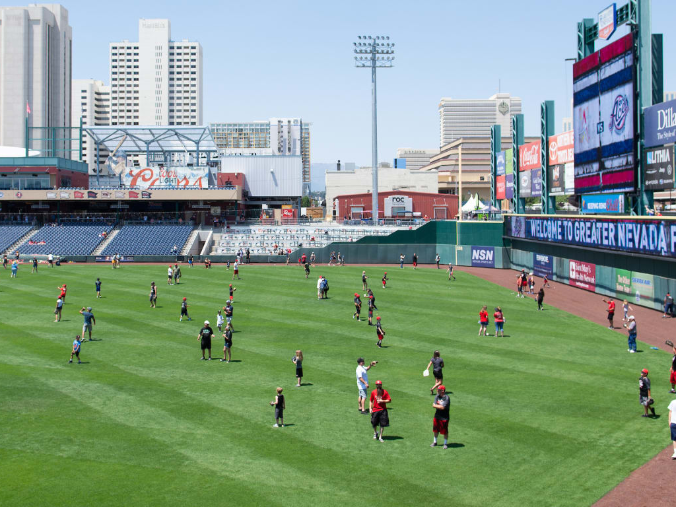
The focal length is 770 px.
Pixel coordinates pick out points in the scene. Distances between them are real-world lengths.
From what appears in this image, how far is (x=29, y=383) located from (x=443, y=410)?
13648 millimetres

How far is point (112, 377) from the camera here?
82.9ft

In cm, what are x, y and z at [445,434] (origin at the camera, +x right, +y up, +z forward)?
(254, -429, 1847)

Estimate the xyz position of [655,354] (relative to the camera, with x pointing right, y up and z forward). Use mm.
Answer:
(12127, -3857, 30482)

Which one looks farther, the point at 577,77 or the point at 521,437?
the point at 577,77

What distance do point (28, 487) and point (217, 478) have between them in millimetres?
3874

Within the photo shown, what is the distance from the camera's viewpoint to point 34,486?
15453mm

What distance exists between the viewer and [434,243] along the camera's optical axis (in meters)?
70.1

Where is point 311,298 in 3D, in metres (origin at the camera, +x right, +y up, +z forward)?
(-1.55, -2.63, 45.45)

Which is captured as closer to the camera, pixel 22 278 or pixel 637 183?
pixel 637 183

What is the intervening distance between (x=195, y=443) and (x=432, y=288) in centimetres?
3356

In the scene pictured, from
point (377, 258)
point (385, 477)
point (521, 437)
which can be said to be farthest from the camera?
point (377, 258)

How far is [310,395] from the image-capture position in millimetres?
23329

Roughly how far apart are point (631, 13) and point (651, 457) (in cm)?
3166

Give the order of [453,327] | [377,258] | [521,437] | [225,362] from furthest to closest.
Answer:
[377,258] → [453,327] → [225,362] → [521,437]

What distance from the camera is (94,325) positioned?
35.1m

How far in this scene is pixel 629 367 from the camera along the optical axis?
1105 inches

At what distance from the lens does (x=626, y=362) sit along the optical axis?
28.9 metres

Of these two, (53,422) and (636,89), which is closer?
(53,422)

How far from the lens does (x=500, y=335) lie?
33.7m

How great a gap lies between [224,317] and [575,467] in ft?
64.6

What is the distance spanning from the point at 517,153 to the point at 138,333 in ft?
132

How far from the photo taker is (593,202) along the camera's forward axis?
49.8 m
